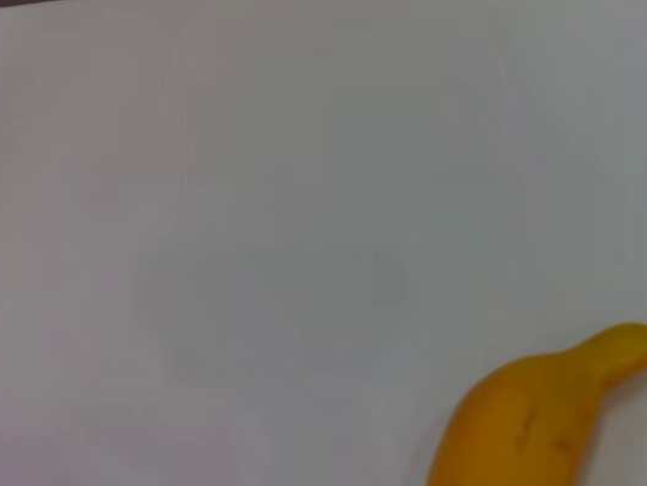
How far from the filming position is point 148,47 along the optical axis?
1.332 ft

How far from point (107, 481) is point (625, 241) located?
197mm

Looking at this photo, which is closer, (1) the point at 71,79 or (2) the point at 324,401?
(2) the point at 324,401

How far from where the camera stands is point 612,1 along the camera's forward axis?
351 millimetres

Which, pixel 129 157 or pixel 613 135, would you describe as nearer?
pixel 613 135

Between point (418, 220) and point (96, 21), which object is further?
point (96, 21)

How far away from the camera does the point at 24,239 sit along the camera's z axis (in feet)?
1.08

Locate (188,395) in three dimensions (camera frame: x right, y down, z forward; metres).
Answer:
(-0.048, 0.054, 0.261)

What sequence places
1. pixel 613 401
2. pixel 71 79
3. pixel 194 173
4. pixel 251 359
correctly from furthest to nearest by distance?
pixel 71 79, pixel 194 173, pixel 251 359, pixel 613 401

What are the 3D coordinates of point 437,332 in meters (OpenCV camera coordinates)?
(0.040, 0.031, 0.255)

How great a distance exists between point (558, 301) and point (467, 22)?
170mm

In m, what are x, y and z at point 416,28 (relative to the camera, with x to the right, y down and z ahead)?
(0.047, -0.107, 0.368)

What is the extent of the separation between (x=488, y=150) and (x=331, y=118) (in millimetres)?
75

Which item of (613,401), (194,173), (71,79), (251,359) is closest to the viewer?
(613,401)

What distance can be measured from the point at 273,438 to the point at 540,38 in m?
0.22

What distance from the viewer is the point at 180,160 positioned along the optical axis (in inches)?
13.43

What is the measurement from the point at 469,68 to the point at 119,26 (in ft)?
0.68

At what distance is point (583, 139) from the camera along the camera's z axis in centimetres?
29.9

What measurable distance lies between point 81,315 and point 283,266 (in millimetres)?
82

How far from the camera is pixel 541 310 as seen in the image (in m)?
0.25

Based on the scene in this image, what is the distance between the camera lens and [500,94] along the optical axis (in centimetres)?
32.6

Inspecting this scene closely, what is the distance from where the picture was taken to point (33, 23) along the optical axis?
0.45 metres

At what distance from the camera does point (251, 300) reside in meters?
0.28
